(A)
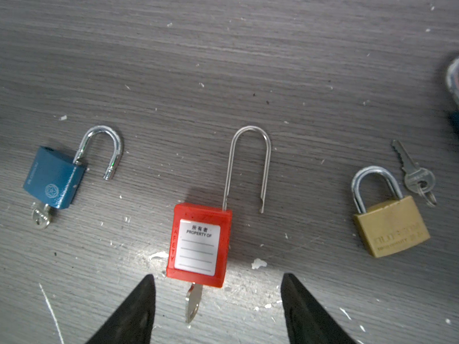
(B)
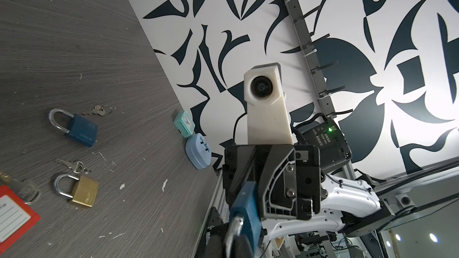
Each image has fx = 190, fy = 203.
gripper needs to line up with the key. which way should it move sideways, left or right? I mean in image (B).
left

